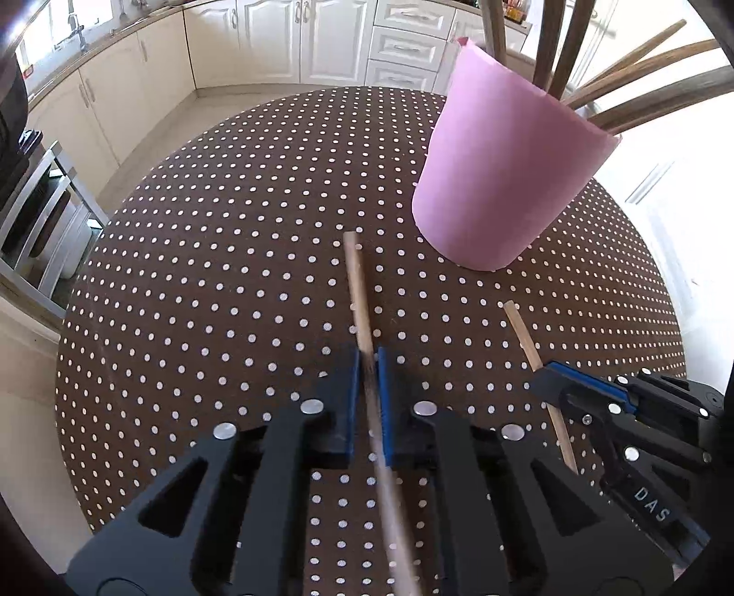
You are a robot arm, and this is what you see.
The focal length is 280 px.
(1) Need to know how much deeper the point at (277, 71) is than the point at (436, 427). [millimetres] Return JSON.
Solution: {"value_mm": 1232}
(2) depth check: the point at (350, 362) vs the point at (278, 239), which is farther
Return JSON.
Solution: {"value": "point at (278, 239)"}
(3) what is distance of the point at (542, 298) to the camera
[millimetres] Return JSON.
Solution: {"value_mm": 171}
(4) I want to know how far the point at (281, 447) is from the camera. [millimetres] Return JSON.
Solution: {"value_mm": 61}
